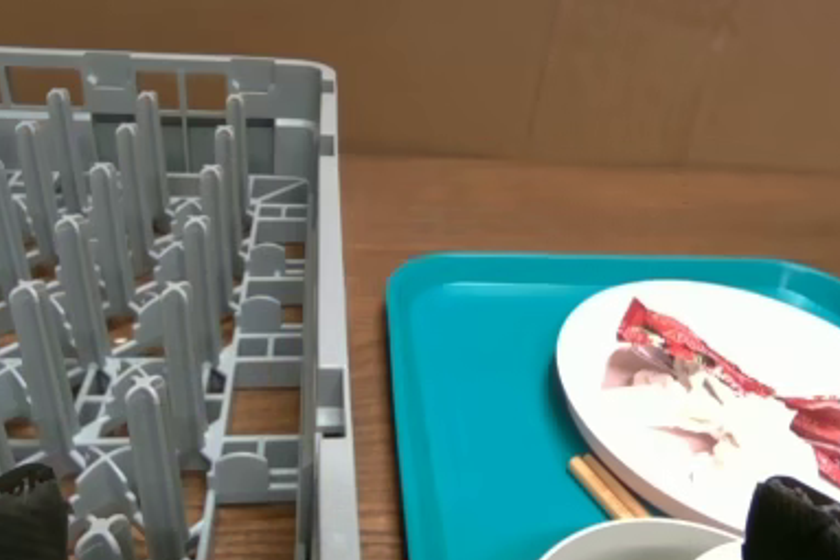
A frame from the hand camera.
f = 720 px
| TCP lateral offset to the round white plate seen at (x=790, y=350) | right 0.210 meters |
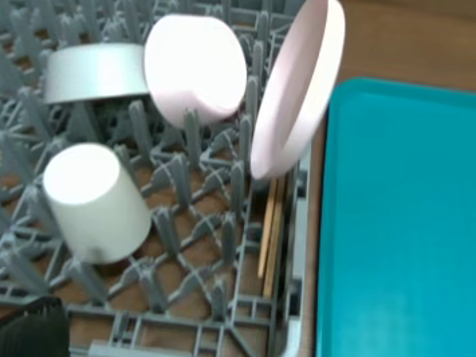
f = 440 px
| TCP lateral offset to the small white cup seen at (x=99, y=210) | left 0.136 meters |
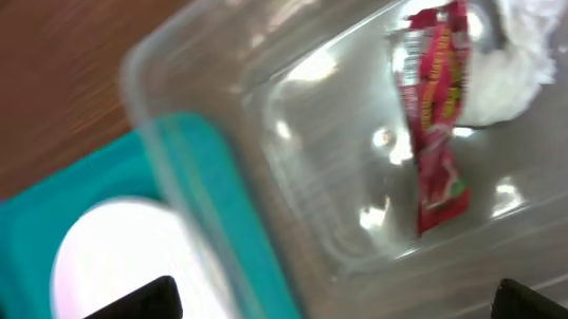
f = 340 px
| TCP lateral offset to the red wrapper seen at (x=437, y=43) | right 0.058 meters |
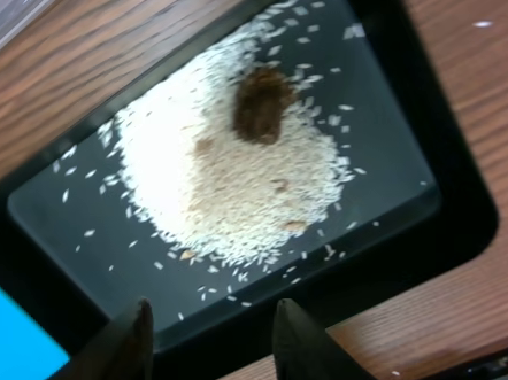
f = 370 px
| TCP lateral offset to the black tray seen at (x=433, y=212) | right 0.143 meters |
